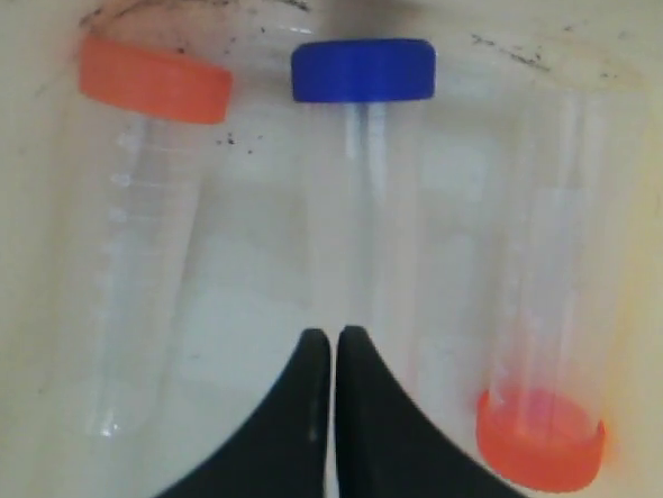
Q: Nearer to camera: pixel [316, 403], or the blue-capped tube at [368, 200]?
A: pixel [316, 403]
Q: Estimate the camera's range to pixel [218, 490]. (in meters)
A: around 0.064m
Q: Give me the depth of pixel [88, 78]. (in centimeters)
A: around 12.9cm
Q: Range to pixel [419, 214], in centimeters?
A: around 16.1cm
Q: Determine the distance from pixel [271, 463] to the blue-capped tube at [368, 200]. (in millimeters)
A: around 100mm
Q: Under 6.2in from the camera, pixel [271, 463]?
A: yes
